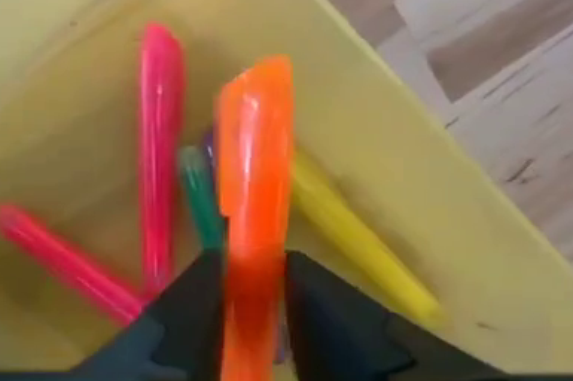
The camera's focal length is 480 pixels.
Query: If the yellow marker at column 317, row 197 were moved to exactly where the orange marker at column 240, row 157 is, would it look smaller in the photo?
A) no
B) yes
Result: A)
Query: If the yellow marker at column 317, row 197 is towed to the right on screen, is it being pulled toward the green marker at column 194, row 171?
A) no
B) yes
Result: A)
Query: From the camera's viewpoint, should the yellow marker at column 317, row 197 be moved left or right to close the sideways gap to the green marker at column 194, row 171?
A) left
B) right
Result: A)
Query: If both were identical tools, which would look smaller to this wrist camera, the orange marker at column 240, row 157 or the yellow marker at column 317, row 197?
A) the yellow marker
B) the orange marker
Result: A)
